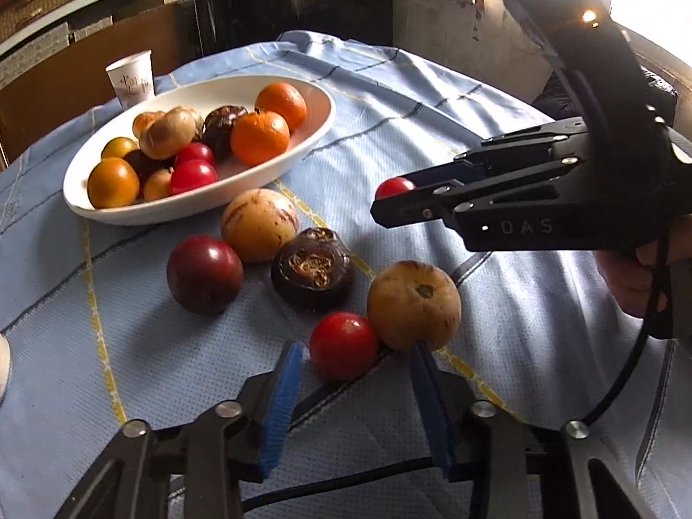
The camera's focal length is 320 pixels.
[request] A person faces the camera. To push the paper cup near [131, 79] toward the tan fruit near [260, 224], which way should they slide it, their left or right?
[A] right
[B] left
[reply] B
[request] Relative to the paper cup near [131, 79], is steering to the right a move toward or away from it?
[A] toward
[B] away from
[reply] B
[request] Sliding the camera sideways to centre the dark red plum near [204, 273], which way should it move, left or right?
[A] left
[B] right
[reply] A
[request] If you crop this photo from the top edge downward, is the dark red plum near [204, 273] the last of the two to be cut away, compared with the paper cup near [131, 79]?
[A] no
[B] yes
[reply] B
[request] In a right-to-left scan of the image, is the dark red plum near [204, 273] met after or before the midpoint?
[A] after
[B] before
[reply] A
